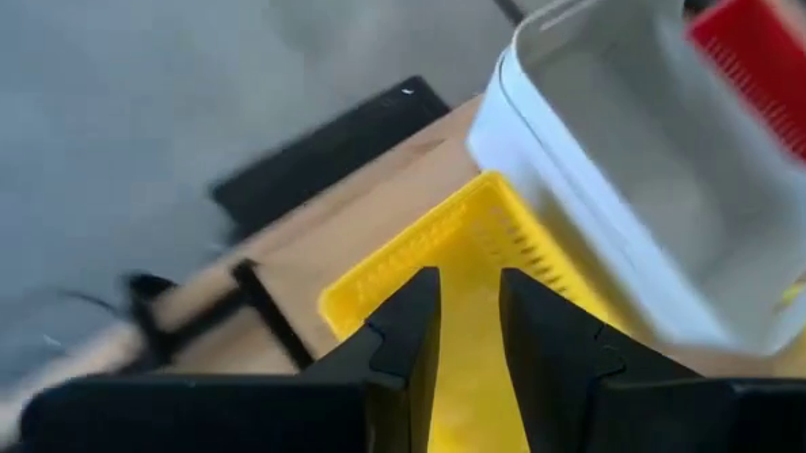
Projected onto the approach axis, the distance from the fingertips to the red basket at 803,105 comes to 25 cm.
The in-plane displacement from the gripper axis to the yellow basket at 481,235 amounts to 2 cm to the right and 5 cm down.
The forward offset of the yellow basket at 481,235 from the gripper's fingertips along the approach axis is 16 cm.
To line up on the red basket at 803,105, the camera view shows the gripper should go up.
